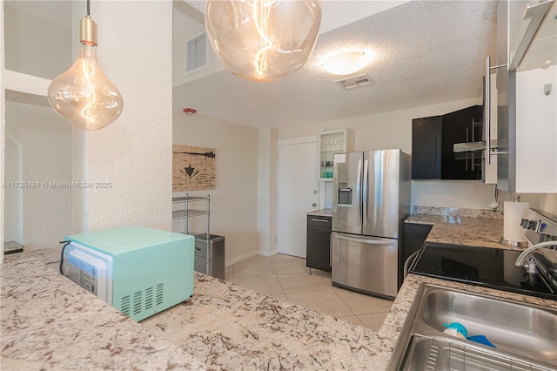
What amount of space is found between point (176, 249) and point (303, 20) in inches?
30.4

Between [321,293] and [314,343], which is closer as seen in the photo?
[314,343]

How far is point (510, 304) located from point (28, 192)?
2.73 meters

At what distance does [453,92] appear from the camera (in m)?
2.67

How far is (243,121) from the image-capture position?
399cm

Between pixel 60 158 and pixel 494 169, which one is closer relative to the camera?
pixel 494 169

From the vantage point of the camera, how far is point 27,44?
175 cm

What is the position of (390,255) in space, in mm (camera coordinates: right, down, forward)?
(1243, 779, 2750)

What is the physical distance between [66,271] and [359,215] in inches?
105

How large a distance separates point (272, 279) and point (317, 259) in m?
0.66

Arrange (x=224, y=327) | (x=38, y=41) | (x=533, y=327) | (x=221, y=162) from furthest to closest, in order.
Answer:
(x=221, y=162) → (x=38, y=41) → (x=533, y=327) → (x=224, y=327)

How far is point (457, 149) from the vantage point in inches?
53.4

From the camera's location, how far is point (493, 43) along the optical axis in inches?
65.4

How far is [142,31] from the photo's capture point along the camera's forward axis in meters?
1.20

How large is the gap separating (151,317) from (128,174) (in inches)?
26.5

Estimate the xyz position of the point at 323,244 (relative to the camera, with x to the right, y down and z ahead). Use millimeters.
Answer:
(609, 798, 3359)

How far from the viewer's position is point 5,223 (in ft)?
5.30

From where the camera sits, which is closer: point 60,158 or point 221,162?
point 60,158

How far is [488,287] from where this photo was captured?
1.07 meters

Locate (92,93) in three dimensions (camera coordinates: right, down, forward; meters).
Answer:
(-0.64, -0.32, 0.85)

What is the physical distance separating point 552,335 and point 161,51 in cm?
203

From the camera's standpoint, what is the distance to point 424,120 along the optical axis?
279 centimetres

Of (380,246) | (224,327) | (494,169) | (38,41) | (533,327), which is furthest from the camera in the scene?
(380,246)
